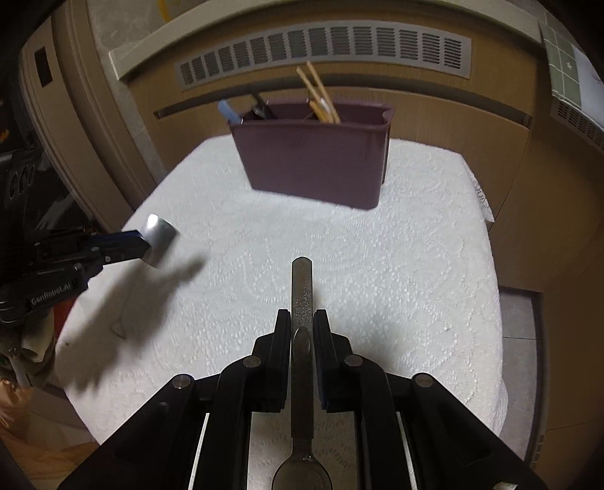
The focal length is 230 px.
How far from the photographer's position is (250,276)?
0.750 feet

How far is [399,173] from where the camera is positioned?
29.9cm

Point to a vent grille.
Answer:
[325, 49]

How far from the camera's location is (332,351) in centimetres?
8.6

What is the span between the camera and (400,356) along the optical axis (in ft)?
0.53

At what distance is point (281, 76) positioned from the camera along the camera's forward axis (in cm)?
33.8

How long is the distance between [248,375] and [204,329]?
0.15m

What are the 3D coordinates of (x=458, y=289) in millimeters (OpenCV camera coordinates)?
(150, 32, 183)

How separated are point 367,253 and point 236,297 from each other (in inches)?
5.31

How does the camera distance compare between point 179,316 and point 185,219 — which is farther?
point 185,219

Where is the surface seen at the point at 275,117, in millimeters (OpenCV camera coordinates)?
(-36, -193, 281)

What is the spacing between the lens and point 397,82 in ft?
0.96

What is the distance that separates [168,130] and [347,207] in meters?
0.56

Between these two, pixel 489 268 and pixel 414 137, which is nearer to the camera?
pixel 489 268

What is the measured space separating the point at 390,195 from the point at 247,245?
0.19 metres

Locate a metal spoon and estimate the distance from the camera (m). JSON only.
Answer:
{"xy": [302, 287], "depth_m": 0.127}

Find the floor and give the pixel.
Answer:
(521,320)

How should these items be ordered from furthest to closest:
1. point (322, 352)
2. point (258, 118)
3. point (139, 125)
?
point (139, 125), point (258, 118), point (322, 352)

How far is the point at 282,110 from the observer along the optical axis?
27.0cm

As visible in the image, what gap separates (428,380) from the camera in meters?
0.06
